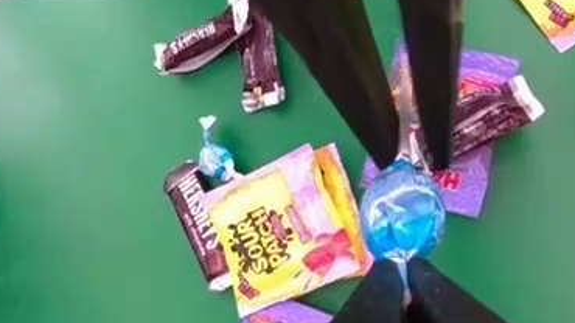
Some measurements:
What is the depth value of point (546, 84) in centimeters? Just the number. 27.9
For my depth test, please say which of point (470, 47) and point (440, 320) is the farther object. point (470, 47)
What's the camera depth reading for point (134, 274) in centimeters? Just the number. 34.8
